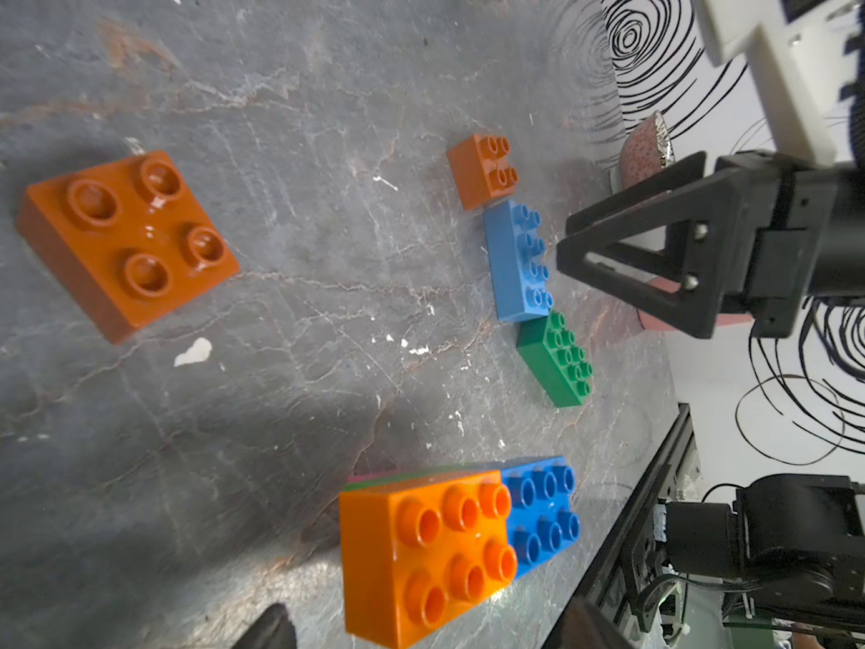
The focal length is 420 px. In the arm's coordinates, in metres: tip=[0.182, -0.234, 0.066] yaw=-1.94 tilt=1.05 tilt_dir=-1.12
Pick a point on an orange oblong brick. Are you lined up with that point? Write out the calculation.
Orange oblong brick: at (427, 557)
Spot straight below the gripper: (427, 615)
Offset right in the picture ≈ 0.002 m
Offset up in the picture ≈ 0.012 m
Picture right, in the arm's axes = (cos(yaw), sin(yaw)) = (cos(-1.94), sin(-1.94)) = (-0.361, -0.933)
Picture up, in the arm's axes = (-sin(yaw), cos(yaw)) = (0.933, -0.361)
Move = offset right × picture right + offset up × picture up = 0.002 × (-0.361, -0.933) + 0.012 × (0.933, -0.361) = (0.010, -0.006) m
Goal = tip + move = (0.182, -0.234) + (0.010, -0.006) = (0.192, -0.240) m
Length of the move = √(0.010² + (-0.006)²) = 0.012 m
Lined up (within 0.02 m)? 0.012 < 0.02, so yes
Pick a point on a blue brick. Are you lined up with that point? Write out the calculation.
Blue brick: at (544, 513)
Spot straight below the gripper: (427, 615)
Offset right in the picture ≈ 0.065 m
Offset up in the picture ≈ 0.017 m
Picture right, in the arm's axes = (cos(yaw), sin(yaw)) = (cos(-1.94), sin(-1.94)) = (-0.361, -0.933)
Picture up, in the arm's axes = (-sin(yaw), cos(yaw)) = (0.933, -0.361)
Move = offset right × picture right + offset up × picture up = 0.065 × (-0.361, -0.933) + 0.017 × (0.933, -0.361) = (-0.008, -0.067) m
Goal = tip + move = (0.182, -0.234) + (-0.008, -0.067) = (0.174, -0.301) m
Length of the move = √((-0.008)² + (-0.067)²) = 0.067 m
Lined up (within 0.02 m)? 0.067 ≥ 0.02, so no
